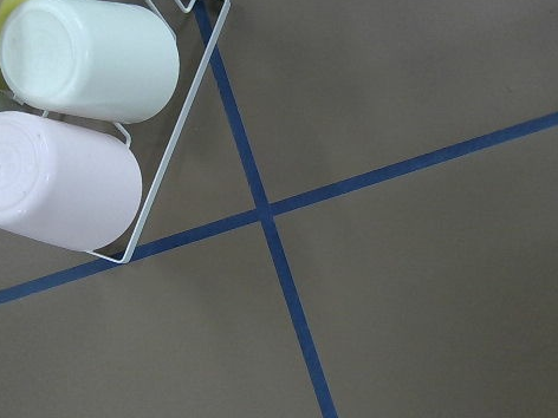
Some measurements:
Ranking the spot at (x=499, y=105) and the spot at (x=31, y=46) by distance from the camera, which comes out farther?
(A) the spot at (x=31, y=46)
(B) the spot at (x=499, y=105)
B
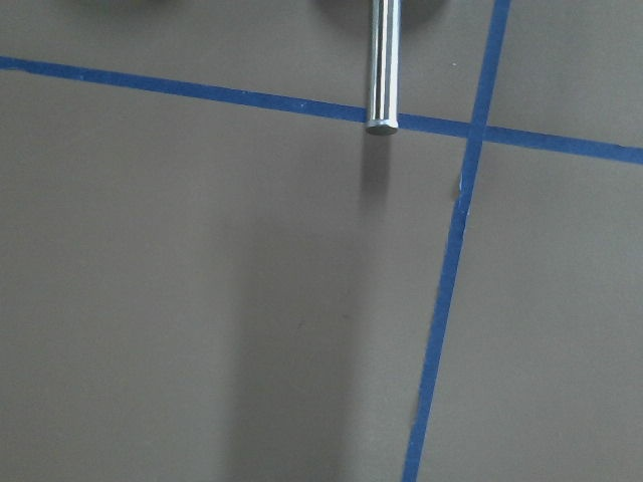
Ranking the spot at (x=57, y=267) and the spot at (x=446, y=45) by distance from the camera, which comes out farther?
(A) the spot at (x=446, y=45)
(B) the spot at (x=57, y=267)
B
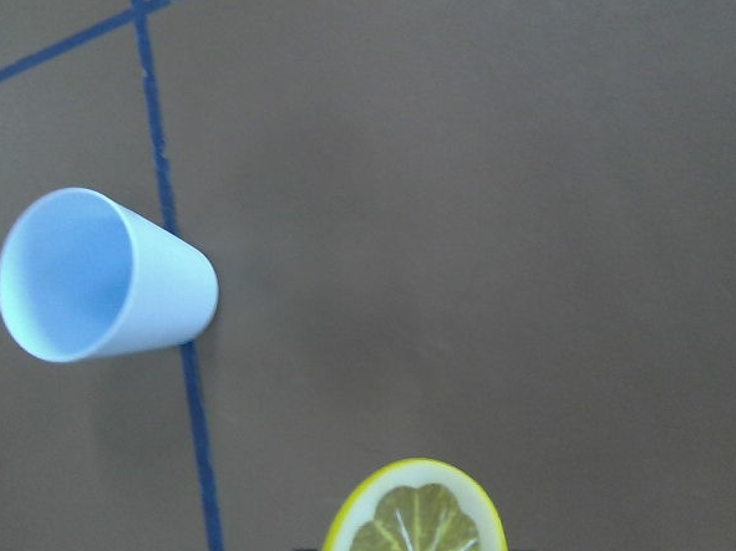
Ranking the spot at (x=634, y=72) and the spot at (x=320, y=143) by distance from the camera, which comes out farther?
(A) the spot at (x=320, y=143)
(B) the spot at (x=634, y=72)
A
